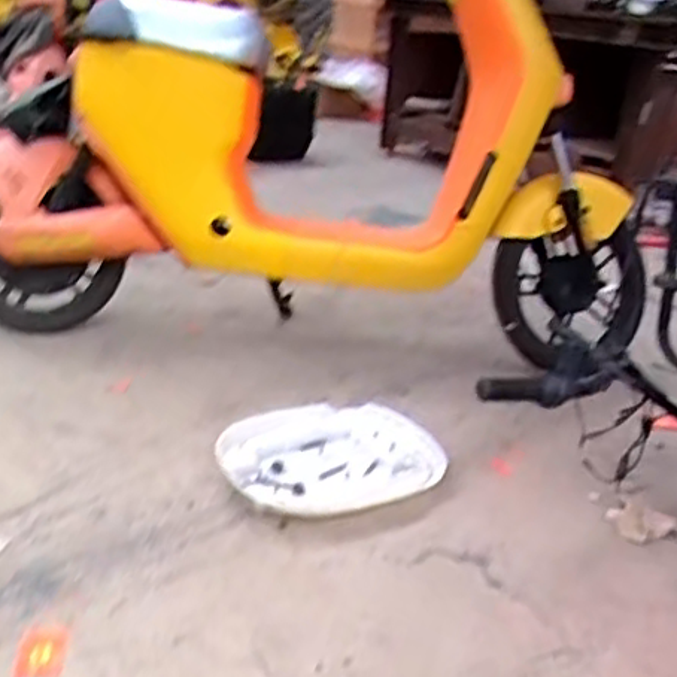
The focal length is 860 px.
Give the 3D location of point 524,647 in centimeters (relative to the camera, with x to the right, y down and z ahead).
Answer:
(22.5, 37.3, 108.5)

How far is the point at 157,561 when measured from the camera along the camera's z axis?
1152 mm

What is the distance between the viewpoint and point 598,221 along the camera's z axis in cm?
174.3

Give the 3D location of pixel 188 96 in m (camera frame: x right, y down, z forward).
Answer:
(-0.279, -0.452, 1.561)

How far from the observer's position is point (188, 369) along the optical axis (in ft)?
5.684

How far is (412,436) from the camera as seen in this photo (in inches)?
56.74

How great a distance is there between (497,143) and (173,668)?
104.2cm

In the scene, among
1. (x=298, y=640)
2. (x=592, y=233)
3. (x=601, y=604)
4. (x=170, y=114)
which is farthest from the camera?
(x=592, y=233)

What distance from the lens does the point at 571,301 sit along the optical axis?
5.915 ft

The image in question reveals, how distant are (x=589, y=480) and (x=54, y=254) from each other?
105.4 cm

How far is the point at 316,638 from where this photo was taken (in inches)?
41.03

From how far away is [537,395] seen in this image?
1.242m

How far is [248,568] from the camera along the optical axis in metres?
1.160

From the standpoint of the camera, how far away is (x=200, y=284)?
2042 mm

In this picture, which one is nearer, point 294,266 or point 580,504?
point 580,504

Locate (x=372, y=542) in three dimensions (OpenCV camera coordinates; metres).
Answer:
(0.047, 0.284, 1.238)

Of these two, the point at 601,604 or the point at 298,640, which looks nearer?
the point at 298,640

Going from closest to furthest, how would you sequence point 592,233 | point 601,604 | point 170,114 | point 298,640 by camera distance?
point 298,640, point 601,604, point 170,114, point 592,233

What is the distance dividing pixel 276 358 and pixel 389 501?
23.07 inches

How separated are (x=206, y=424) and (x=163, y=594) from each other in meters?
0.426

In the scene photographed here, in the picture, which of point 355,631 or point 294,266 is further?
point 294,266

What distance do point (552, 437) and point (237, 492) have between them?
1.907 feet

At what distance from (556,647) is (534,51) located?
94.6cm
